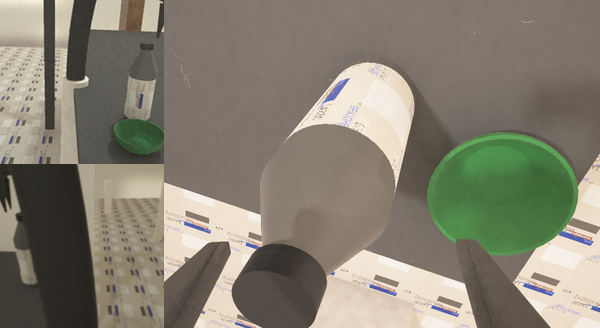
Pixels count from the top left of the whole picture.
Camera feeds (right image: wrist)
the bottle at pixel <326, 193> or the spot at <546, 12> nearer to camera The bottle at pixel <326, 193>
From where the camera stands, is the spot at <337, 109> or the spot at <213, 180> closer? The spot at <337, 109>
Guess how far the bowl at pixel <503, 192> is from the lens. Around 32.0 centimetres
